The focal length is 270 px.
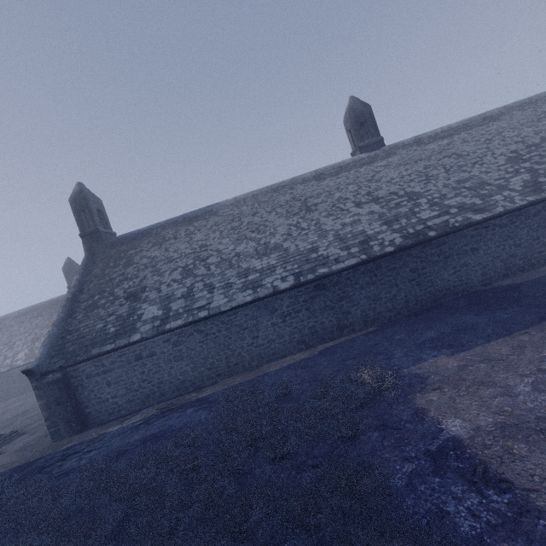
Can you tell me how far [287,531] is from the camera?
3.96 m

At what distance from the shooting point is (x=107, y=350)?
1148 cm

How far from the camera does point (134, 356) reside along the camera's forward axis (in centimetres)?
1171

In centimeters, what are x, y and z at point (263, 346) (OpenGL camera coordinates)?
(-43, -320, -1185)

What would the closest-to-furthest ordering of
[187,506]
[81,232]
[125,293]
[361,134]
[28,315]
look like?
[187,506] < [125,293] < [81,232] < [361,134] < [28,315]

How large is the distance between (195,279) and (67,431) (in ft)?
26.5

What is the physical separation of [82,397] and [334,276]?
39.4 feet

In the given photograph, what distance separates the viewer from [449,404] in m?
5.69

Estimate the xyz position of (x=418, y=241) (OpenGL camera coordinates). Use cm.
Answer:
(629, 138, -1180)

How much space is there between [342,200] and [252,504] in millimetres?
14031

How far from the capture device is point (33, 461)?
10086mm

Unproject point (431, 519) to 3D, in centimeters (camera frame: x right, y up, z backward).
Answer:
(214, -332, -368)

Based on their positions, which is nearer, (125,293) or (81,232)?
(125,293)

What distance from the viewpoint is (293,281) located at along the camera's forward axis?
1184 centimetres

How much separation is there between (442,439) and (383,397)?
1.83 meters

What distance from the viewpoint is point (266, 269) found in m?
12.7

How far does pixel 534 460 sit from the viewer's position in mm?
3984

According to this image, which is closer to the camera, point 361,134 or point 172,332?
point 172,332

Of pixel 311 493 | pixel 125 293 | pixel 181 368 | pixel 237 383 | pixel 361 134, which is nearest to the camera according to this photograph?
pixel 311 493

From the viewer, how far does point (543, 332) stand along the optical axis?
7.12m

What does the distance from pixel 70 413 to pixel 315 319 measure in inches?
431

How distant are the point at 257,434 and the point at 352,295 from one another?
24.1ft

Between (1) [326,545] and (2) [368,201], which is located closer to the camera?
(1) [326,545]
